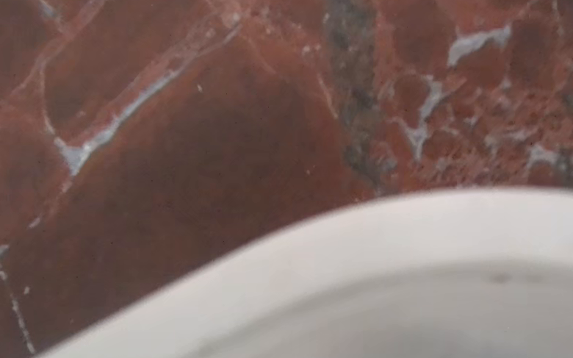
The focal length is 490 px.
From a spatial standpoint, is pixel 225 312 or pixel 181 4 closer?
pixel 225 312

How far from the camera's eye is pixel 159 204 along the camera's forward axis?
117 millimetres

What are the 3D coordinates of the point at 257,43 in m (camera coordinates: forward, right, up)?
(0.120, -0.005, 0.027)

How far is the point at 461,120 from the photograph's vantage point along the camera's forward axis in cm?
10.5

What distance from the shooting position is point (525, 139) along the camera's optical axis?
0.101 meters

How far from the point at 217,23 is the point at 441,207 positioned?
0.094 meters

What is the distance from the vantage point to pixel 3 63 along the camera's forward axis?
0.133 m

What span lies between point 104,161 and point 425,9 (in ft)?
0.258

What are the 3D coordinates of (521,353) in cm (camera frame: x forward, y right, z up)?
(8.7, 4.6, -3.2)

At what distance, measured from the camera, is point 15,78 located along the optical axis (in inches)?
5.17

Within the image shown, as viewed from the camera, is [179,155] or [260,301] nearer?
[260,301]

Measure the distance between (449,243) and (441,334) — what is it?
0.062m

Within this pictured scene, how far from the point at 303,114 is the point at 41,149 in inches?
2.38

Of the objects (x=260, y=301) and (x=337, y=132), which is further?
(x=337, y=132)

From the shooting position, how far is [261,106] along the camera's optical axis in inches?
4.58

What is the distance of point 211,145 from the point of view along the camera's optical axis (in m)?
0.117

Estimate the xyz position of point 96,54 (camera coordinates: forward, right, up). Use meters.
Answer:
(0.128, -0.042, 0.025)

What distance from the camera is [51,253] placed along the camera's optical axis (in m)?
0.121

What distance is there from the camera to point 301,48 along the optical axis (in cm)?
11.7
